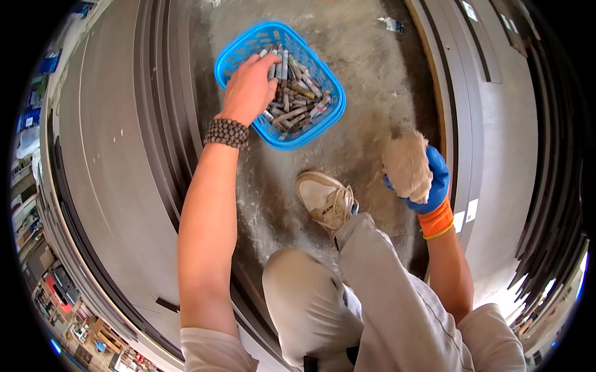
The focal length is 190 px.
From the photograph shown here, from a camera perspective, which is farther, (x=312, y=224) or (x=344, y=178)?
(x=312, y=224)

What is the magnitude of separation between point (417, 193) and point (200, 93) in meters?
0.557

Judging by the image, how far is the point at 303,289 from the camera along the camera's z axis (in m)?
0.319

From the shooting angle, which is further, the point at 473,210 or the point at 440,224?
the point at 473,210

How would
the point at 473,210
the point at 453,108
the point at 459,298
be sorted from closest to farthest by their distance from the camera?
the point at 459,298 < the point at 453,108 < the point at 473,210

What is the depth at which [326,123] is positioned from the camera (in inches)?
13.28

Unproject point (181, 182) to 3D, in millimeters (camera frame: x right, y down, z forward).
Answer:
(-219, -16, 289)

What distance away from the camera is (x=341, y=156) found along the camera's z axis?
47.3cm

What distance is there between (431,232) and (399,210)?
223 millimetres

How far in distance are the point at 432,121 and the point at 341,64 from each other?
300mm

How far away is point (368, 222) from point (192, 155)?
0.379m

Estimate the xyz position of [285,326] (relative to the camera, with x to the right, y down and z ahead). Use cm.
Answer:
(-3.8, 27.7, 31.6)

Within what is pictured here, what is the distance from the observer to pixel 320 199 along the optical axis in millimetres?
456

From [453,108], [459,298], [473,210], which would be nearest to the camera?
[459,298]

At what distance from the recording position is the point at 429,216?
0.303 m

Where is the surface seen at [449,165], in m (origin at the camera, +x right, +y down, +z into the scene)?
(0.317, -0.056, 0.326)

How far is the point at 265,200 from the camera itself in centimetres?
52.3

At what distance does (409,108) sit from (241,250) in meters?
0.652

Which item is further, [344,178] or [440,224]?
[344,178]

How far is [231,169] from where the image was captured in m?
0.255

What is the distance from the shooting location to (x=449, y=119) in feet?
0.969

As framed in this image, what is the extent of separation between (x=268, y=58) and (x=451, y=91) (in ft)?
1.195

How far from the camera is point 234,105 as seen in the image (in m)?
0.254
